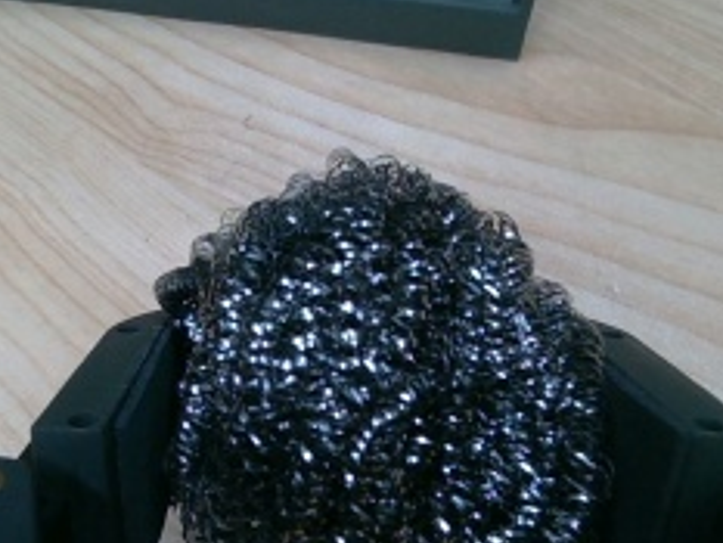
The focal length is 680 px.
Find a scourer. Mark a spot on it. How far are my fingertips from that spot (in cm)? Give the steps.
Where the fingertips would meet: at (359, 377), depth ≈ 11.2 cm
Scourer: at (392, 466), depth ≈ 6.8 cm
Ahead = object depth − fingertip depth = 6.8 − 11.2 = -4.4 cm
Right of the fingertips ≈ 0.0 cm
Down from the fingertips ≈ 0.7 cm
Distance = √(ahead² + right² + down²) = √((-4.4)² + 0.0² + 0.7²) = 4.5 cm
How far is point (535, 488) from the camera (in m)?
0.07
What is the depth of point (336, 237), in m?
0.08
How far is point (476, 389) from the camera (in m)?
0.07
